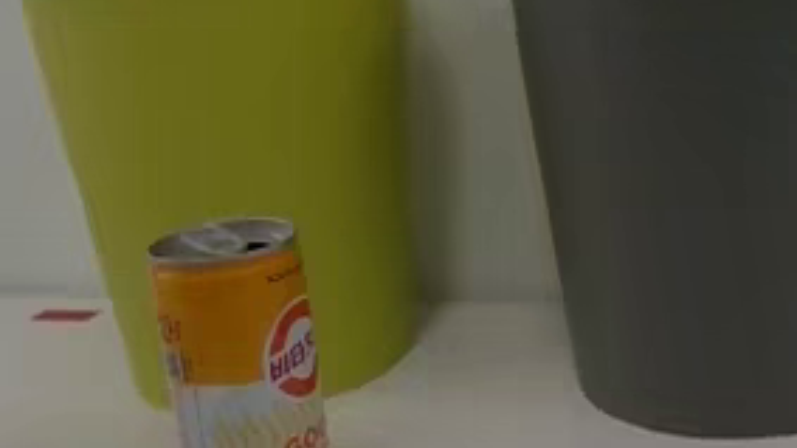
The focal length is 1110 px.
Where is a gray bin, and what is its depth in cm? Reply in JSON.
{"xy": [725, 170], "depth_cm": 46.1}
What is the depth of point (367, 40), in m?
0.55
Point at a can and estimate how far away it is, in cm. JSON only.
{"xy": [237, 333], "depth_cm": 37.5}
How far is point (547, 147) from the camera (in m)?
0.51
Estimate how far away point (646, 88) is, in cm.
45.5
